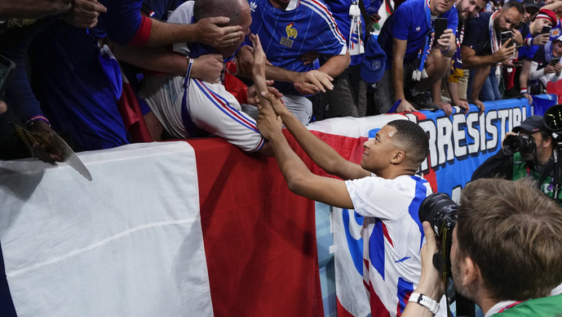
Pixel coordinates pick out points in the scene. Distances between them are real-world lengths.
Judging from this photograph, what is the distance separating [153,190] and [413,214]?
126cm

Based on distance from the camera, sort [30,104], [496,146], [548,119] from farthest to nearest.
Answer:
[496,146] → [548,119] → [30,104]

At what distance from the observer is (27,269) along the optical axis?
5.37 ft

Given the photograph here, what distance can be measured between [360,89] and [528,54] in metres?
4.44

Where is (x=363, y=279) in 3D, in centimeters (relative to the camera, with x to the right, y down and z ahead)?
(52, 77, 343)

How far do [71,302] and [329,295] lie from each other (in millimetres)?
1930

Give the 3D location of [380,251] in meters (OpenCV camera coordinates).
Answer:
(0.52, 0.49, 2.84)

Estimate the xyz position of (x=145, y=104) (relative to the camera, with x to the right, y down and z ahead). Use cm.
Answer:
(-71, -28, 290)

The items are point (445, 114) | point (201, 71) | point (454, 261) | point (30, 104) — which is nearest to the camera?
point (454, 261)

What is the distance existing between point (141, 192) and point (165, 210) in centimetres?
15

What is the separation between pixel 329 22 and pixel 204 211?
1.86m

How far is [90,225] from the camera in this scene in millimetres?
1832

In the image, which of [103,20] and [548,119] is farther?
[548,119]

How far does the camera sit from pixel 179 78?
2673mm

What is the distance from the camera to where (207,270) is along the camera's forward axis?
7.74 ft

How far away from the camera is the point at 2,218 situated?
5.19 feet

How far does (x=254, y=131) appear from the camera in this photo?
268 cm

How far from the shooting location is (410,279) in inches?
110

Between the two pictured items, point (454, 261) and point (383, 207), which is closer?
point (454, 261)

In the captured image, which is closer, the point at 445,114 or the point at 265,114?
the point at 265,114

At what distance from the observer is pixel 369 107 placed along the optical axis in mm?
5652

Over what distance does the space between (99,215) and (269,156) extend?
1.17 meters

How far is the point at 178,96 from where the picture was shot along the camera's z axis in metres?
2.69
